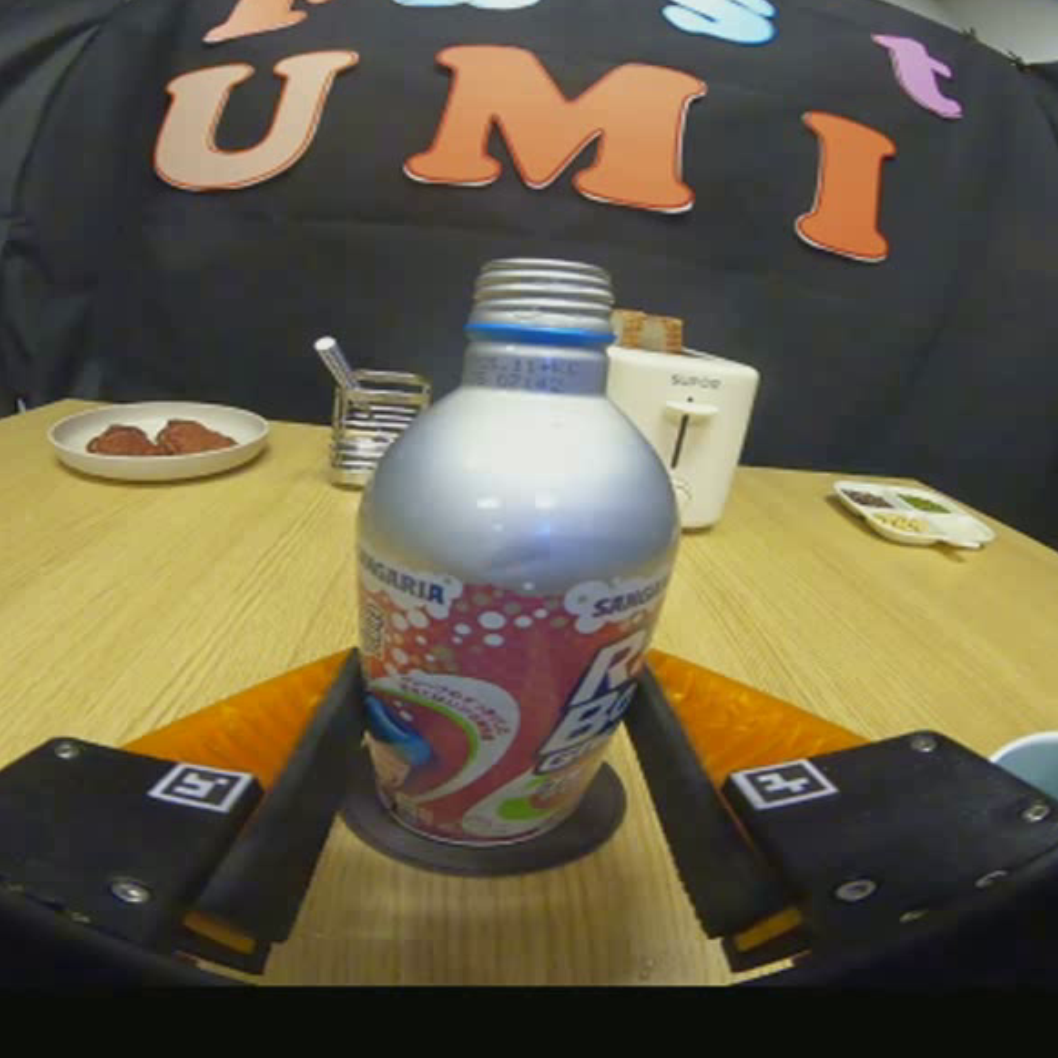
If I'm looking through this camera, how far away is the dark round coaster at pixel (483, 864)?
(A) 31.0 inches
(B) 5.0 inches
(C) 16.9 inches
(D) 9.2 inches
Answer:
B
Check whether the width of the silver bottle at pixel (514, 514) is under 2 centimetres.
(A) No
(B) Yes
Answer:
A
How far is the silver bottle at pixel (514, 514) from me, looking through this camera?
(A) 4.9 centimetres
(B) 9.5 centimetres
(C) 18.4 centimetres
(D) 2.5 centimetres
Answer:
B
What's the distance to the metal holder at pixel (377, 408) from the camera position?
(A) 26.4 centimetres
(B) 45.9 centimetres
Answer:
B
